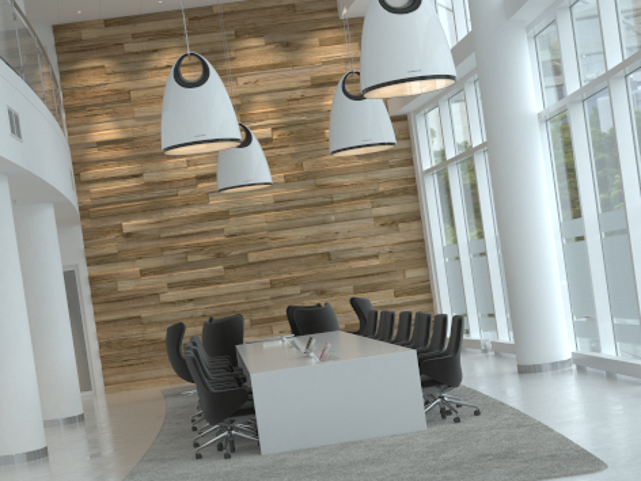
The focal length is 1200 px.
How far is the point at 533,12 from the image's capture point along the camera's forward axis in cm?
1453

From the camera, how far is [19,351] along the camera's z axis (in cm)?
1287

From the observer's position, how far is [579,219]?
48.4 feet

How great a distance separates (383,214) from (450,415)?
35.3 ft

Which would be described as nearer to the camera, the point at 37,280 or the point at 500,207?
the point at 500,207

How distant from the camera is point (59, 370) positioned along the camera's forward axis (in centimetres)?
1656

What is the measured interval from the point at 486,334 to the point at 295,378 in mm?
9718

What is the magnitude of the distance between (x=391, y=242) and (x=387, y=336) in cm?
726

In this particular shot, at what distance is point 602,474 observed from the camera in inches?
298

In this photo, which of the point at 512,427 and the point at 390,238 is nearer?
the point at 512,427

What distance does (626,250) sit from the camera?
13113 mm

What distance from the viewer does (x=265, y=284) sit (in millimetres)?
21915

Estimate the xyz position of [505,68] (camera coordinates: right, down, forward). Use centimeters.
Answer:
(225, -208, 1476)

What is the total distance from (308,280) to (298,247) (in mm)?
625

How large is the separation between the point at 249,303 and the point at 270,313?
434mm

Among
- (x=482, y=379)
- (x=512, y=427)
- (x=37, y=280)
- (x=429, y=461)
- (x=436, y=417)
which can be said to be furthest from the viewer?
(x=37, y=280)

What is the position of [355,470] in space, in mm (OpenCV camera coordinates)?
(262, 1738, 9002)

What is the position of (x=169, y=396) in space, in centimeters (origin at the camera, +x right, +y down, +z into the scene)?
(-239, 246, 1896)

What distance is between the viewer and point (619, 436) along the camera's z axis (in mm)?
8950

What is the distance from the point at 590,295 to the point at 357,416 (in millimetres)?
5060

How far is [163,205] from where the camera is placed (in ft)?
71.8

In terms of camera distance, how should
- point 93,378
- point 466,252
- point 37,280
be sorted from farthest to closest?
point 93,378 > point 466,252 > point 37,280

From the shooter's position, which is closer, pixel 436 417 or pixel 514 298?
pixel 436 417
